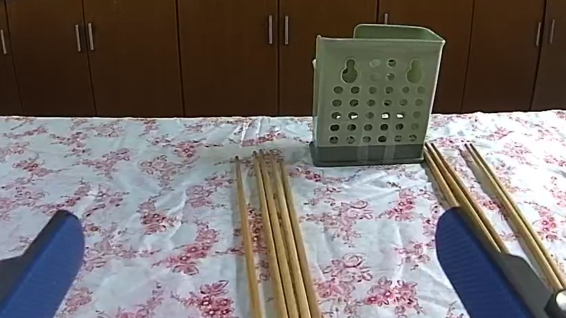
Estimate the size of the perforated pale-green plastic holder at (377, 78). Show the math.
Physical span: about 15.7 cm
Opposite edges: (375, 163), (379, 24)
Span in the image = sqrt((379 - 375)^2 + (163 - 24)^2) = 139 px
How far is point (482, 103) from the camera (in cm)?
169.2
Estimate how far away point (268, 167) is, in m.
0.456
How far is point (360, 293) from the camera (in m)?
0.281
